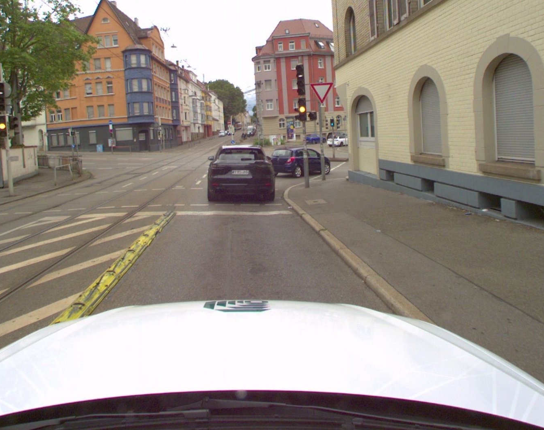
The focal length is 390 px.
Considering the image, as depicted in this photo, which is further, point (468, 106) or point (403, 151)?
point (403, 151)

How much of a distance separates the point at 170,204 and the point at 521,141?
8.12m

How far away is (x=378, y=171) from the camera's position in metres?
12.4

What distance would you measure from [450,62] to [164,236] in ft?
21.1

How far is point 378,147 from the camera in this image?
12.1 m

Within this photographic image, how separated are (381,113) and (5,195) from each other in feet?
46.6

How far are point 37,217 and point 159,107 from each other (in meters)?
55.3

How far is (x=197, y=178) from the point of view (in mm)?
18780

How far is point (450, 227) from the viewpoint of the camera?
6823mm

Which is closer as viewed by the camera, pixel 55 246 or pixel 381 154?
pixel 55 246

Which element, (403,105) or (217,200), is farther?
(217,200)

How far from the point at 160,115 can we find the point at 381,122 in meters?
55.6

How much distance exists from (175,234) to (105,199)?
628 centimetres

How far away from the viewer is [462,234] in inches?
248

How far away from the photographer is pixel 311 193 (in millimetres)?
12594

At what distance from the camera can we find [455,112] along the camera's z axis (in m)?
7.90

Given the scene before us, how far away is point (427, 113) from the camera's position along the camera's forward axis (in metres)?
9.38

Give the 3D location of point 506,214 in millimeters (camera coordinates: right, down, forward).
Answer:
(3706, -66, 6843)

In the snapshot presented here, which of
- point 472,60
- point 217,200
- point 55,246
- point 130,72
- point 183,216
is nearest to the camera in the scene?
point 55,246

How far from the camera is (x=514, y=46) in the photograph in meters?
6.05

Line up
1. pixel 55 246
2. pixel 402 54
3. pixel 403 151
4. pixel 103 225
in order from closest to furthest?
pixel 55 246
pixel 103 225
pixel 402 54
pixel 403 151

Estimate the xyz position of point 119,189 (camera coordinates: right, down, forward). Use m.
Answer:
(-6.03, -0.97, 15.01)

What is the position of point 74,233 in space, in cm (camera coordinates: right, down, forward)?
(-386, 35, 743)
